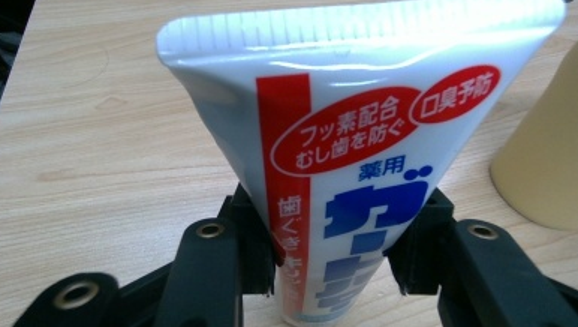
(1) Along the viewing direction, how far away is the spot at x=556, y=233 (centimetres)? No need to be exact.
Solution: About 20 centimetres from the camera.
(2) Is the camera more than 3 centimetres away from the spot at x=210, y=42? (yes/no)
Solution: Yes.
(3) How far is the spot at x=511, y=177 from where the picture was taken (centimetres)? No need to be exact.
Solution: Estimated at 20 centimetres.
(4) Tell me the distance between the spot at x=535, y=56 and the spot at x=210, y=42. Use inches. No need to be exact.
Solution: Roughly 14 inches in a straight line.
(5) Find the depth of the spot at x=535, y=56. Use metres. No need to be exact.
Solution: About 0.30 metres from the camera.
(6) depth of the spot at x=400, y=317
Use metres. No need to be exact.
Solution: I'd estimate 0.17 metres.
